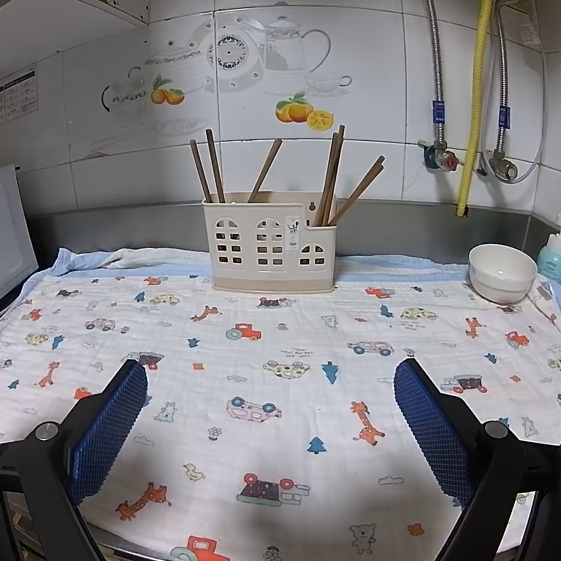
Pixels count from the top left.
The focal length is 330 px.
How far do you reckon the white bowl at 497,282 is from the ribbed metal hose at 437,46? Roughly 39.7 cm
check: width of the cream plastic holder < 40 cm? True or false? True
